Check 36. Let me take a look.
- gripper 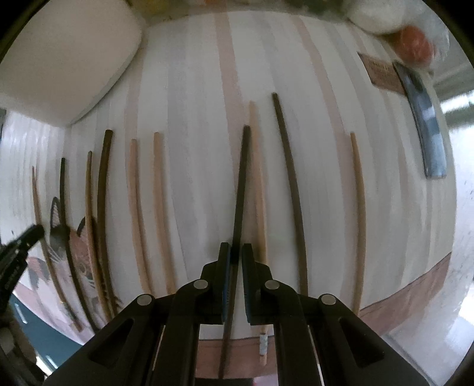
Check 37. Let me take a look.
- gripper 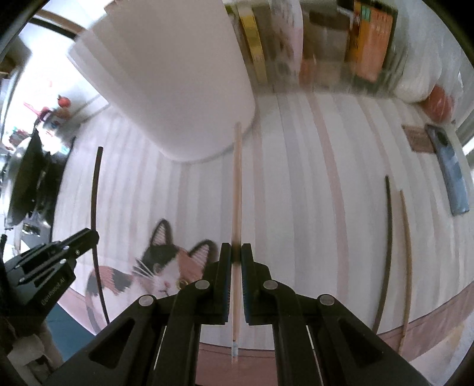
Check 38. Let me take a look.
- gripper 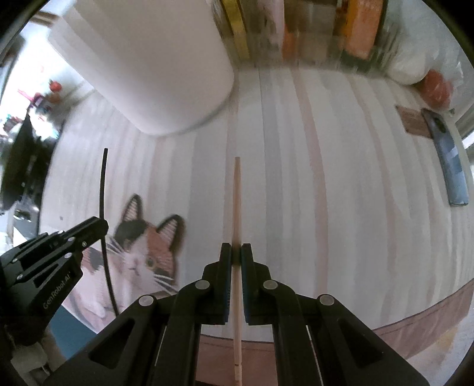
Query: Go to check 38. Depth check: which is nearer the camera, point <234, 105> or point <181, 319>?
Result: Point <181, 319>.
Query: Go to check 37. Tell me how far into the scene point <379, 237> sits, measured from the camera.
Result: The camera is 14.5 cm from point <379, 237>.
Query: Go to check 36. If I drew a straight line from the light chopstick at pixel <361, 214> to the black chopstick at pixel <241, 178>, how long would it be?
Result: About 9.7 cm apart.
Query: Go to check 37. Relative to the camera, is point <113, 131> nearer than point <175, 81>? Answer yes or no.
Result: no
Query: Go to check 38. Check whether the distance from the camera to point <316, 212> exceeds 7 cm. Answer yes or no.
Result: yes
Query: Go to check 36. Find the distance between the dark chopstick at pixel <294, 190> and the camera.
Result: The depth is 11.8 cm.
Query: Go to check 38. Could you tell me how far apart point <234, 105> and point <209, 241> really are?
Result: roughly 16.0 cm
